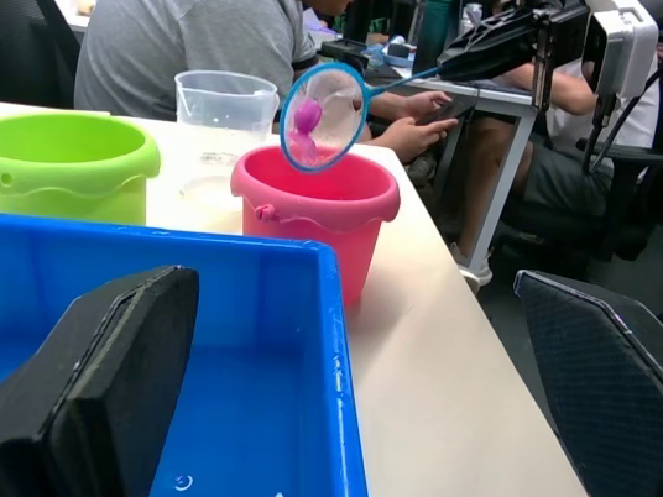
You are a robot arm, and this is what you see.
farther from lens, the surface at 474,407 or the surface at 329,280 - the surface at 474,407
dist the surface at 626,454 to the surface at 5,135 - 392 mm
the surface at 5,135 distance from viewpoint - 334 mm
